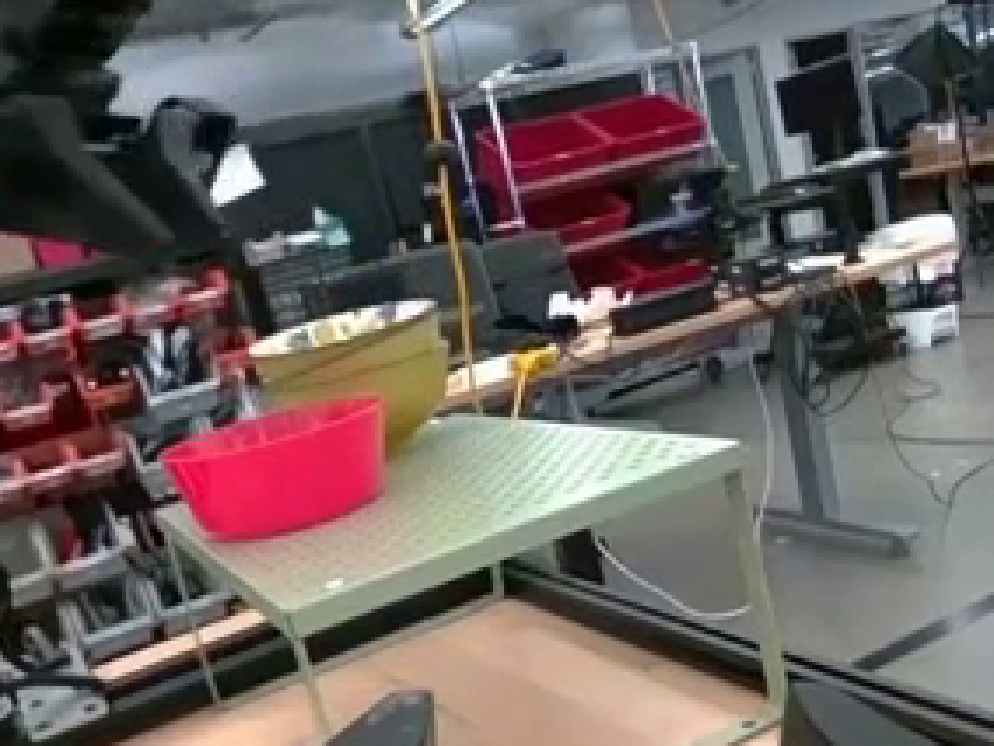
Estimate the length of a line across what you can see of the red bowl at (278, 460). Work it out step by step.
Actual span ~ 10.5 cm
Edge pixels: (184, 502), (383, 436)
Apparent span = sqrt((383 - 184)**2 + (502 - 436)**2) = 210 px
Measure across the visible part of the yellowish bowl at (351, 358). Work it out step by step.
Actual span ~ 11.1 cm
Edge pixels: (264, 405), (445, 365)
Apparent span = sqrt((445 - 264)**2 + (405 - 365)**2) = 185 px
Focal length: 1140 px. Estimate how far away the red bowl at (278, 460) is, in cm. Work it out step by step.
Depth = focal length * actual span / apparent span = 1140 * 10.5 / 210 = 57.0 cm
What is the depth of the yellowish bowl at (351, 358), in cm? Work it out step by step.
Depth = focal length * actual span / apparent span = 1140 * 11.1 / 185 = 68.4 cm
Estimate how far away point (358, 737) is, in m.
0.093
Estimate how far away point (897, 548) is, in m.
2.765
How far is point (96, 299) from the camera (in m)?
2.198
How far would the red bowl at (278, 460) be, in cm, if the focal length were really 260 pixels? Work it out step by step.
Depth = focal length * actual span / apparent span = 260 * 10.5 / 210 = 13.0 cm
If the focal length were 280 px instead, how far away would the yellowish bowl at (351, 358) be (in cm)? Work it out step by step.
Depth = focal length * actual span / apparent span = 280 * 11.1 / 185 = 16.8 cm
